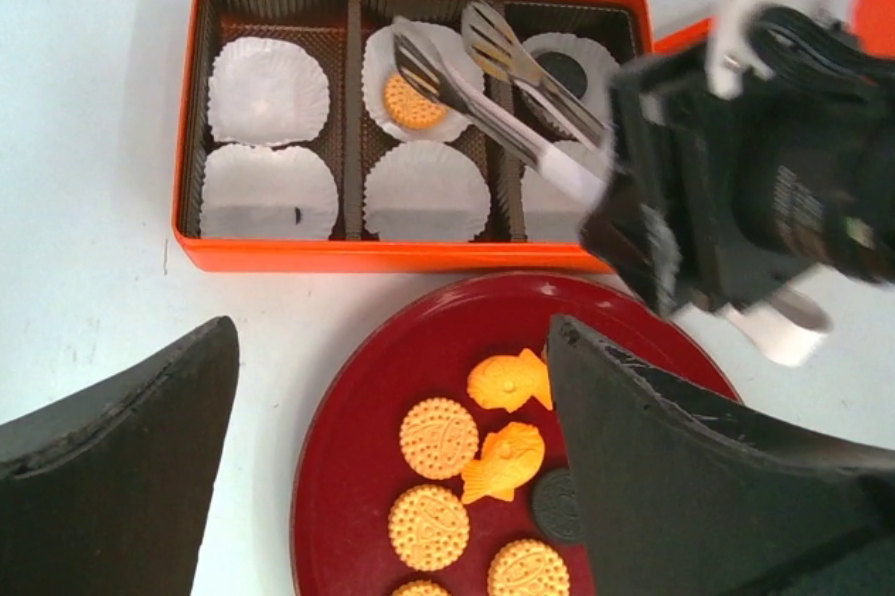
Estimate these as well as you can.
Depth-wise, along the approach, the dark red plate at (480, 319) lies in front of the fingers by 0.148 metres.
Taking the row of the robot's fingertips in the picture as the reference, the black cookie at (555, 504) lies below it.
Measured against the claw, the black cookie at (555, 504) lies right.
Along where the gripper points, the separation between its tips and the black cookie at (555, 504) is 0.039 metres.
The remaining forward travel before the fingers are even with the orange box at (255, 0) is 0.336 metres.
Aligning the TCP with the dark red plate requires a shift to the right.
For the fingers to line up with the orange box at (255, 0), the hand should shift 0.099 metres left.
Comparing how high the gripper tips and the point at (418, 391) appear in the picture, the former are higher.
